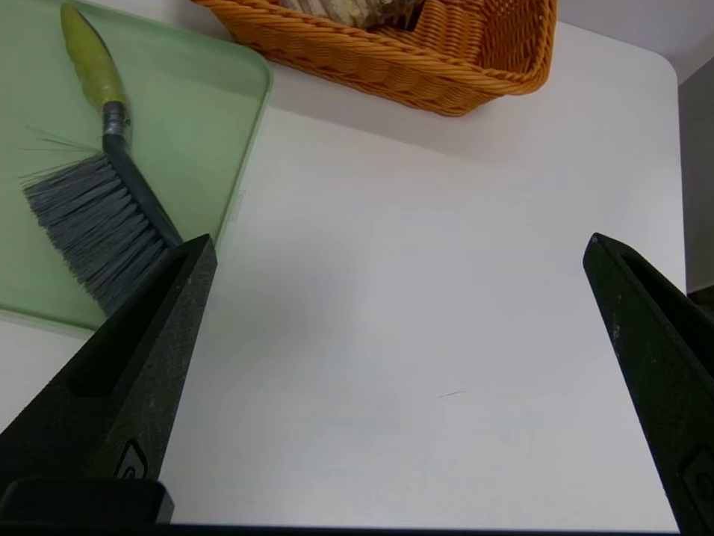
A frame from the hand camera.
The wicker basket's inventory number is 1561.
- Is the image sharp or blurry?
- Sharp
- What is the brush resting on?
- The brush is on a green tray.
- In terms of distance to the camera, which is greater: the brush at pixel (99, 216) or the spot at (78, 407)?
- The brush at pixel (99, 216).
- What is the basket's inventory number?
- 1561
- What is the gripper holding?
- Nothing
